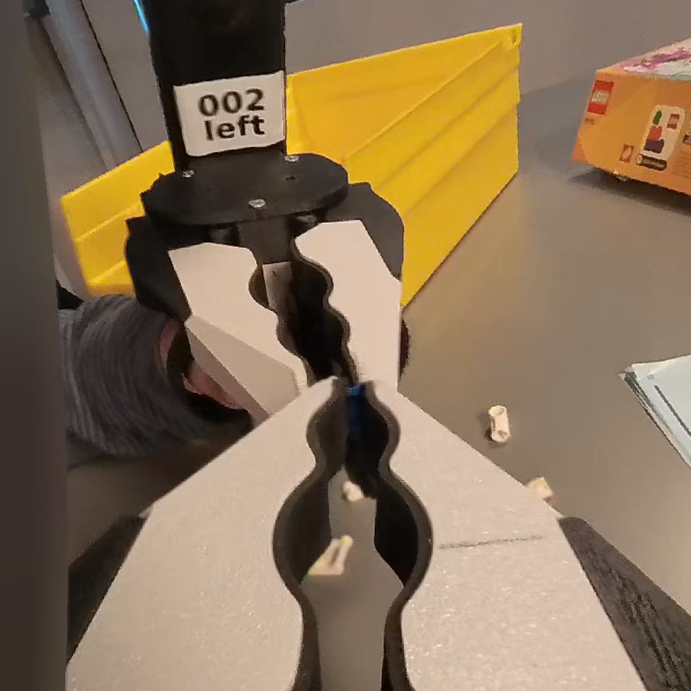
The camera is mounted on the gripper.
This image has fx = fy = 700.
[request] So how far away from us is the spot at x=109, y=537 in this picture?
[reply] 91 millimeters
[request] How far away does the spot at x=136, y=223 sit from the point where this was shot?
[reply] 250 millimeters
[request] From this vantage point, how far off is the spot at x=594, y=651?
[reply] 72 millimeters
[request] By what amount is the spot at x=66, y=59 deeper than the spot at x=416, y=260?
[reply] 2228 millimeters
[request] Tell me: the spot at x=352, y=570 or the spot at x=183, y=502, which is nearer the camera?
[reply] the spot at x=183, y=502
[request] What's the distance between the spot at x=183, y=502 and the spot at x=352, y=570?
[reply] 164 millimeters
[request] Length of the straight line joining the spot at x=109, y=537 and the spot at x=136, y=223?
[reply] 177 millimeters
